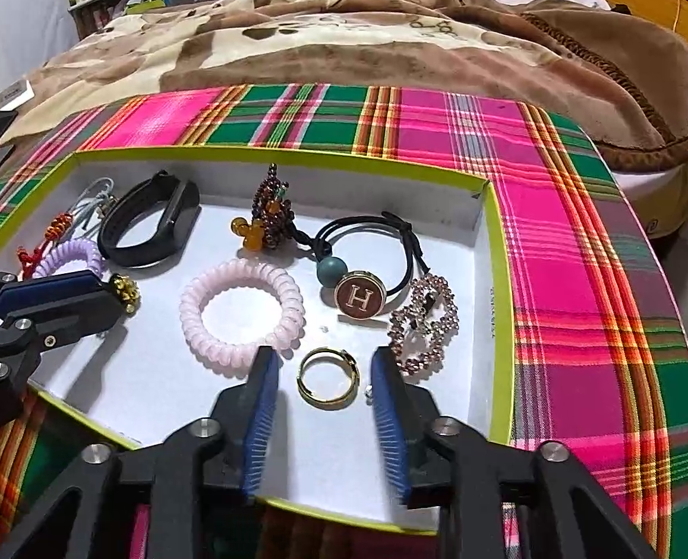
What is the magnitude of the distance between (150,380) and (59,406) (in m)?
0.046

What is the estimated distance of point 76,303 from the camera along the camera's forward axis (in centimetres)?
12.1

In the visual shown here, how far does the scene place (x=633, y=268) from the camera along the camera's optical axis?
0.169 metres

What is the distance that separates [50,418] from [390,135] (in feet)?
0.897

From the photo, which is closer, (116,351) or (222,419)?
(222,419)

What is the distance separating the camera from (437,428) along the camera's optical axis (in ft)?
0.260

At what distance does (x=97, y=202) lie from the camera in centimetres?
19.3

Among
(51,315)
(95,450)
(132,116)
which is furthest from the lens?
(132,116)

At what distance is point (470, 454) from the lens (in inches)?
2.73

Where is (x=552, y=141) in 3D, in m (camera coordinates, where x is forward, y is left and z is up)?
(0.255, -0.176, 0.113)

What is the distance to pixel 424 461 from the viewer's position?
0.073 metres

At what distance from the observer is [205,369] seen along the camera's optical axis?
13.8 centimetres

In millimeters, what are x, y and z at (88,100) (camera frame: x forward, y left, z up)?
(494, 470, 330)

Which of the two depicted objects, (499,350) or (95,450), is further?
(499,350)

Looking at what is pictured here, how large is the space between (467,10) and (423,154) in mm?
883

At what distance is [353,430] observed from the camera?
0.410 feet

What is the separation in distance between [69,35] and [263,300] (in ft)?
8.475

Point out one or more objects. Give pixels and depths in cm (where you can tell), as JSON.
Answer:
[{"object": "gold ring", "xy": [328, 379]}, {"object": "beaded brooch", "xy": [424, 322], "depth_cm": 14.6}, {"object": "tray", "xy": [500, 319], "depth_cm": 12.3}, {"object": "pink coil tie", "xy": [242, 322]}]
